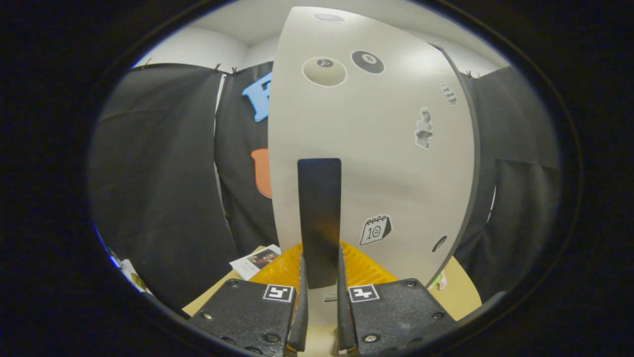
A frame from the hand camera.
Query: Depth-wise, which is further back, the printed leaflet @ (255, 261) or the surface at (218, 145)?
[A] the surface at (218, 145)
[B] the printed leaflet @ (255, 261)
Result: [A]
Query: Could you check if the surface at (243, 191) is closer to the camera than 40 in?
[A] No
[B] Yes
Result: [B]
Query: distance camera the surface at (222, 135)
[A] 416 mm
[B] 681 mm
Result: [B]
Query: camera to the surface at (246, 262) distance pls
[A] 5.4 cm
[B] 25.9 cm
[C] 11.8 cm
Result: [B]
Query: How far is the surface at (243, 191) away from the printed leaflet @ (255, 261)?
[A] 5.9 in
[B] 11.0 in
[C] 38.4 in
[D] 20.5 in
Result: [D]
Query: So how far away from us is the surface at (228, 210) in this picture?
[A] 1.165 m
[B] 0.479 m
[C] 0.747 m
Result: [C]
